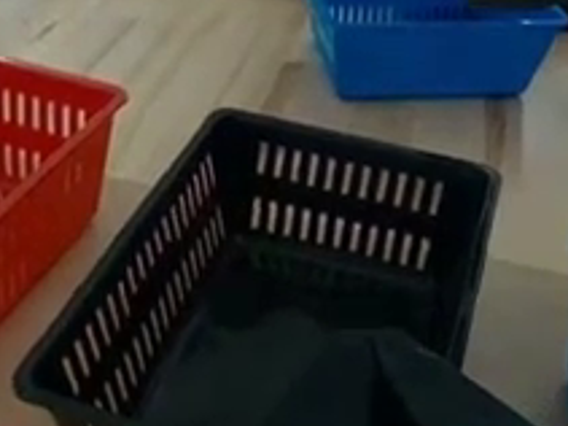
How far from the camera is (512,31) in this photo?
527 mm

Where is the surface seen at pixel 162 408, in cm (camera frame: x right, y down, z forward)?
(-4.1, 6.6, 29.6)

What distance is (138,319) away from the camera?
288mm

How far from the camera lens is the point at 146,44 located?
0.596m

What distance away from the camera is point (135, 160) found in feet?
1.606

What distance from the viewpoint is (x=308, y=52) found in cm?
60.3

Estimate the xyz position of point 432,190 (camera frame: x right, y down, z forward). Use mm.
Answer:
(57, -9, 337)

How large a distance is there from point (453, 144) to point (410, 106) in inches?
1.83

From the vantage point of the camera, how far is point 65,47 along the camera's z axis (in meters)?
0.584

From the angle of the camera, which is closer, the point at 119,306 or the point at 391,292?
the point at 119,306

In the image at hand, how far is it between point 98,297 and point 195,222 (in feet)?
0.244

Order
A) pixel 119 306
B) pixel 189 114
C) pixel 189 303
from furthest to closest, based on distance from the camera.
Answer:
pixel 189 114 > pixel 189 303 > pixel 119 306

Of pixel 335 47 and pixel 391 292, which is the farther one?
pixel 335 47

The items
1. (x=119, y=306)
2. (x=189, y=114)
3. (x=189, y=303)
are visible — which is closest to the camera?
(x=119, y=306)

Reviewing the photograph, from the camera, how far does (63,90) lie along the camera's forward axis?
354 millimetres

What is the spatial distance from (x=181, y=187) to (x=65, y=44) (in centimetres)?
31.1

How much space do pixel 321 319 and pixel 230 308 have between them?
0.036m

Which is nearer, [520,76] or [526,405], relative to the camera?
[526,405]

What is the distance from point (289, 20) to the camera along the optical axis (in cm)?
64.3

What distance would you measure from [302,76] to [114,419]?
0.374 metres

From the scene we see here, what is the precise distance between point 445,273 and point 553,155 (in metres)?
0.213

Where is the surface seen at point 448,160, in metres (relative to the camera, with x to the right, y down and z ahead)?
(0.063, -0.020, 0.333)

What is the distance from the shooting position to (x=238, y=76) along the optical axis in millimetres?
571
